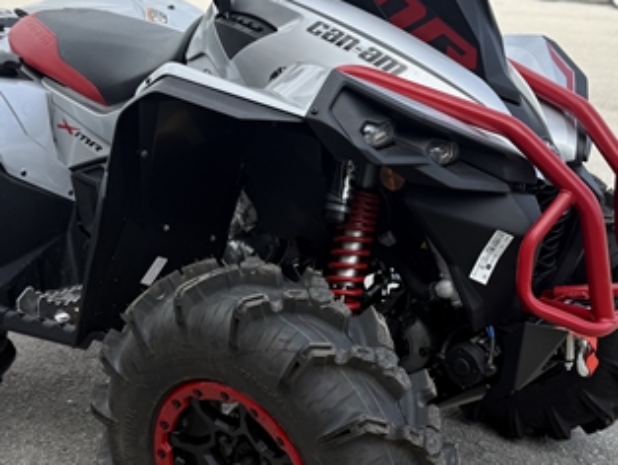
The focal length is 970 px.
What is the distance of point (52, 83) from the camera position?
122 inches

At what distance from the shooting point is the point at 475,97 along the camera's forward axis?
2.22 metres

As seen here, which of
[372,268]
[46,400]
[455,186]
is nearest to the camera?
[455,186]

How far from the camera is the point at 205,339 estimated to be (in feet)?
6.90

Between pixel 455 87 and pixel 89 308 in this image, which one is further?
pixel 89 308

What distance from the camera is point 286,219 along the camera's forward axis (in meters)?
2.54

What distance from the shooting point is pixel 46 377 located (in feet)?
11.9

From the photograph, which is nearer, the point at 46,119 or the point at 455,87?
the point at 455,87

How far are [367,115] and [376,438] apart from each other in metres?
0.69

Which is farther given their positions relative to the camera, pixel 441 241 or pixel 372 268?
pixel 372 268

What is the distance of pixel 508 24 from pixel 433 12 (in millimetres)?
13522

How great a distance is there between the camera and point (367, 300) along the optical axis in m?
2.62

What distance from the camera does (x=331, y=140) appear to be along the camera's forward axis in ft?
6.76

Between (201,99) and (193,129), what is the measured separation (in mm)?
271

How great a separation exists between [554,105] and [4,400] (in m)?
2.16

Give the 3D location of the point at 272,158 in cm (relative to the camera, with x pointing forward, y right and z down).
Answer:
(248, -9, -19)

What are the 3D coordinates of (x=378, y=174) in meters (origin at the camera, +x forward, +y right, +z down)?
(2.27, 0.16, -0.14)

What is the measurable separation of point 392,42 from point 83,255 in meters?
1.30

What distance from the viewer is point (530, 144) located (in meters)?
2.10

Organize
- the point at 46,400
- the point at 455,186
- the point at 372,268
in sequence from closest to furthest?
the point at 455,186 → the point at 372,268 → the point at 46,400

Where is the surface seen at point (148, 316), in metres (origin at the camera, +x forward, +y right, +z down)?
(2.23, -0.37, 0.19)

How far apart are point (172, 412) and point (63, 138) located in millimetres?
1158

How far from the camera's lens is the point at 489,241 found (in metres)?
2.15
